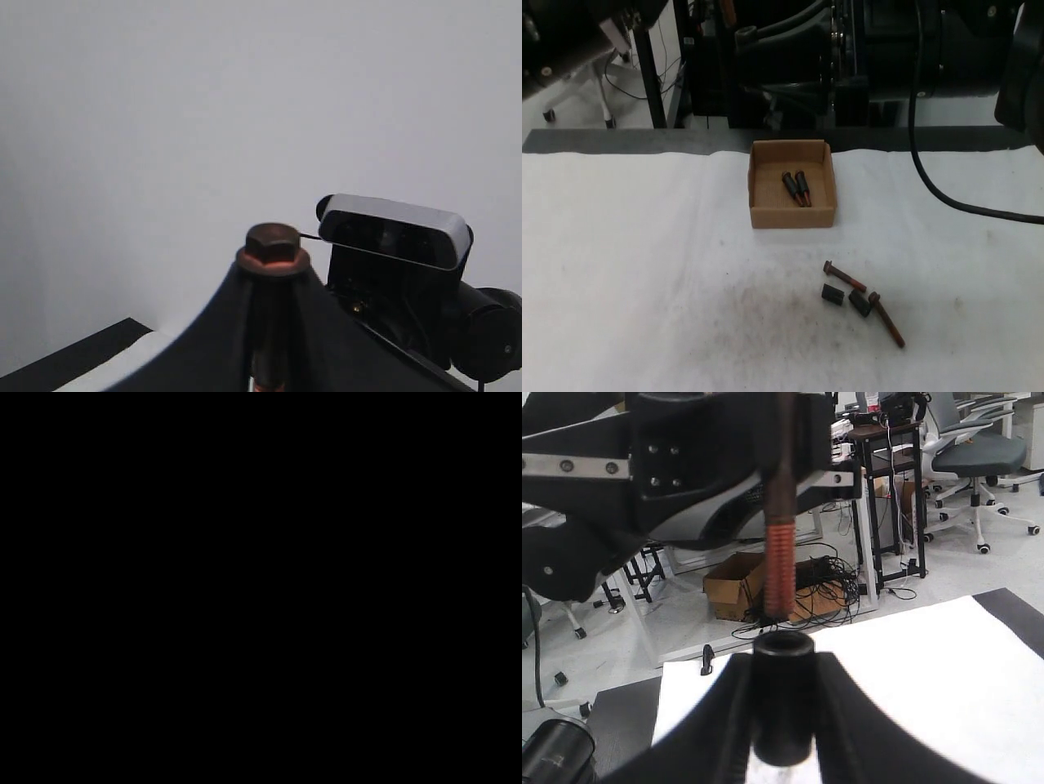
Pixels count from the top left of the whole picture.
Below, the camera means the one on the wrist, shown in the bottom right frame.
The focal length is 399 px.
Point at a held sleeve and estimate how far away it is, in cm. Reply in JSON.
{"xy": [784, 718], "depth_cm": 10.6}
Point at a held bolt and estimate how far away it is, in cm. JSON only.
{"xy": [781, 554], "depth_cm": 10.8}
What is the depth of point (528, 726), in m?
0.444
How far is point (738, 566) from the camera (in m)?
2.395
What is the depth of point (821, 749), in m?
0.103
